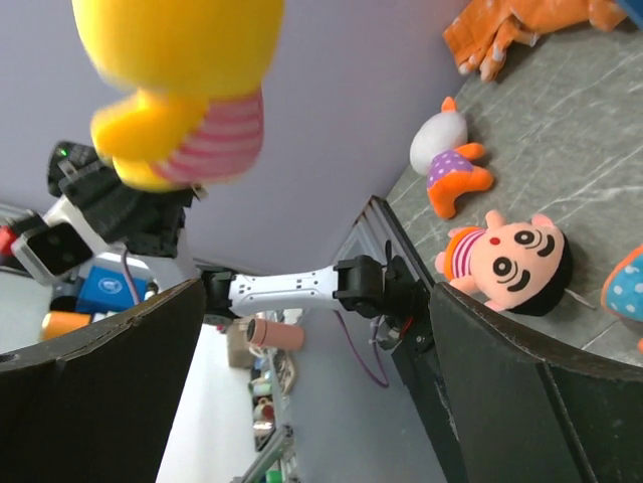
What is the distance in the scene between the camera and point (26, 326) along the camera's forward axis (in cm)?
253.3

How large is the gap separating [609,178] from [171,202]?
1.599 feet

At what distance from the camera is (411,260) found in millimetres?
729

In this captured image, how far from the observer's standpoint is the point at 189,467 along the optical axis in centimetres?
219.3

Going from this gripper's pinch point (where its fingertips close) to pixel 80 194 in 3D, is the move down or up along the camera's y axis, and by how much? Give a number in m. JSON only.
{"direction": "up", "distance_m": 0.054}

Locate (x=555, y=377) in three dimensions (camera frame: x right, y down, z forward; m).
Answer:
(0.038, 0.023, 0.065)

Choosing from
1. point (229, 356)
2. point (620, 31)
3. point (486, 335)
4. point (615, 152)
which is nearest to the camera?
point (486, 335)

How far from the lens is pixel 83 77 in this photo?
2.148 feet

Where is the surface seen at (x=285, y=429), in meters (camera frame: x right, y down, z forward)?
(-0.101, 0.445, 0.923)

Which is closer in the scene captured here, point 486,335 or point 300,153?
point 486,335

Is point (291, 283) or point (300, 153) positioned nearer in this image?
point (291, 283)

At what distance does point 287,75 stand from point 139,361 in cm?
70.4

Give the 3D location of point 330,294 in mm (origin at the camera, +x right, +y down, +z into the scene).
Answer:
(2, 84, 606)

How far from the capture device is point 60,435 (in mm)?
71

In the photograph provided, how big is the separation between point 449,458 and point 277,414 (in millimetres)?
584

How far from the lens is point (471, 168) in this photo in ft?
1.993

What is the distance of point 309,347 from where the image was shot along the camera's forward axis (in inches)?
38.33

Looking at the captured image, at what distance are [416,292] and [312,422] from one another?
0.403 metres

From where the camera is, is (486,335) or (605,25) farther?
(605,25)

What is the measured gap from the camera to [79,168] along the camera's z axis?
13.02 inches

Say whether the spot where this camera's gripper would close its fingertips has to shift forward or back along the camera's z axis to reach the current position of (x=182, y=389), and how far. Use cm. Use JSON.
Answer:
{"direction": "back", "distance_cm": 2.1}

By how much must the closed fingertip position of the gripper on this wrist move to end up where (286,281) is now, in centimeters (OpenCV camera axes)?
(-6.1, 4.8, 47.7)

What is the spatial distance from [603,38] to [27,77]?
86.9 cm

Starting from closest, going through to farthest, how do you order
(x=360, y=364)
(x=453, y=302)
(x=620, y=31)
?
(x=453, y=302), (x=620, y=31), (x=360, y=364)

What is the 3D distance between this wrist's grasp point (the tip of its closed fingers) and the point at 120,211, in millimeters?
243

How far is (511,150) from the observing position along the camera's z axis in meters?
0.604

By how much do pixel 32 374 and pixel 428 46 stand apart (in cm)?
81.4
